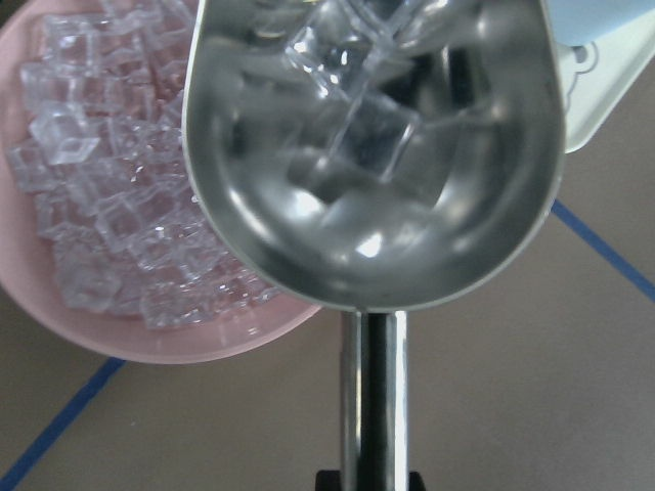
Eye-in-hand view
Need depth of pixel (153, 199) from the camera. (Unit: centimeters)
It's roughly 25.5 centimetres from the lens.

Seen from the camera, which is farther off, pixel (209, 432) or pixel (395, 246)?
Pixel (209, 432).

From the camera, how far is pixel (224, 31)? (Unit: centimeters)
Somewhere near 13.0 centimetres.

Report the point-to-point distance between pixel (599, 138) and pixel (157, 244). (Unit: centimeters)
That's roughly 32.2 centimetres.

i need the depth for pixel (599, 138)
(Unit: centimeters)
I'd say 35.5 centimetres.

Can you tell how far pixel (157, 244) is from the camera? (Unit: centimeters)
It's roughly 25.5 centimetres from the lens.

